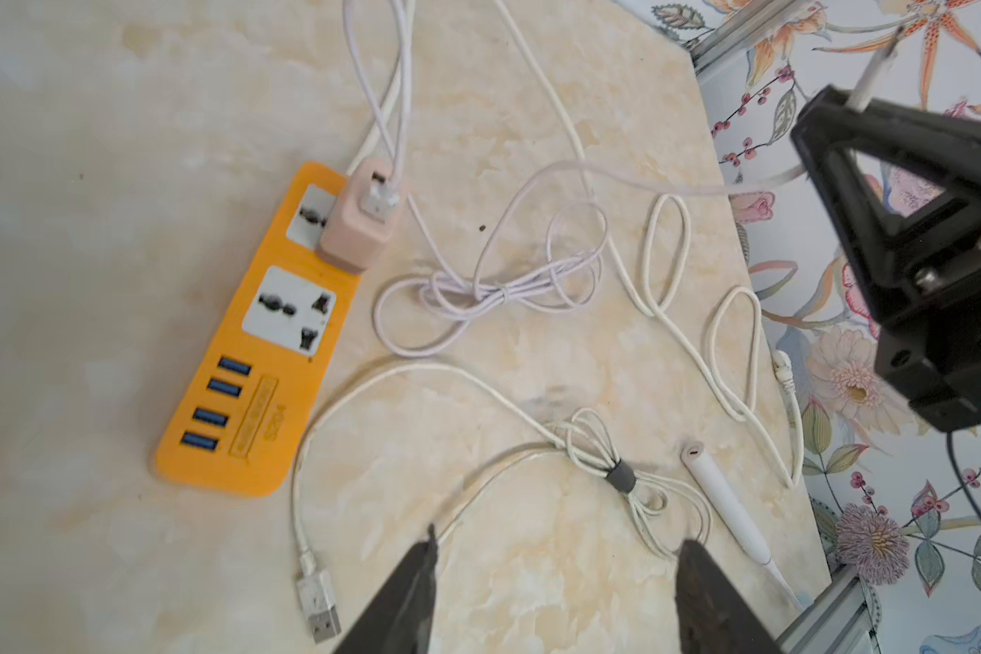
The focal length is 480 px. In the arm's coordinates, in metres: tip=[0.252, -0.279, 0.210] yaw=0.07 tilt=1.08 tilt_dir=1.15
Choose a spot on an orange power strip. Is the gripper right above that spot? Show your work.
Orange power strip: pixel (232, 436)
Going straight down, the gripper lands at: (285, 546)
Gap right in the picture ≈ -0.037 m
Gap up in the picture ≈ 0.041 m
Picture right, in the arm's axes = (cos(yaw), sin(yaw)) = (cos(0.07), sin(0.07)) = (0.998, 0.070)
Picture up, in the arm's axes = (-sin(yaw), cos(yaw)) = (-0.070, 0.998)
Move = gap right * picture right + gap up * picture up = -0.037 * (0.998, 0.070) + 0.041 * (-0.070, 0.998) = (-0.040, 0.038) m
New position = tip + move = (0.252, -0.279) + (-0.040, 0.038) = (0.212, -0.241) m
Distance to move = sqrt((-0.040)^2 + 0.038^2) = 0.055 m
Lined up (within 0.02 m)? 0.055 >= 0.02, so no
